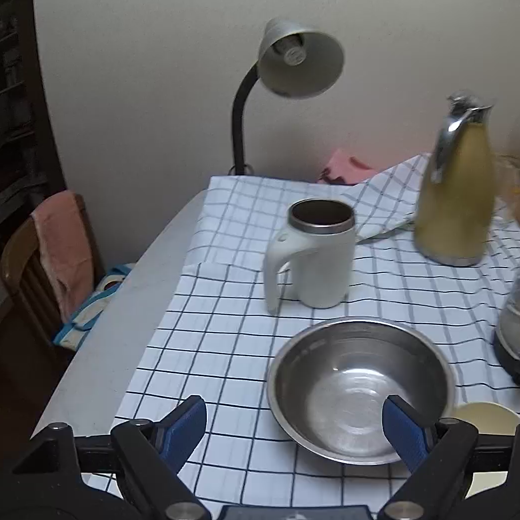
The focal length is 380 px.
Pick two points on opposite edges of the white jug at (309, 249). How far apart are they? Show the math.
True size ≈ 14.6 cm
Edge pixels: (309, 199), (309, 306)
Apparent size = 306 − 199 = 107 px
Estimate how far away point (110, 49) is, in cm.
70.8
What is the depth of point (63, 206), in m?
0.874
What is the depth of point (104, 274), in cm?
109.4
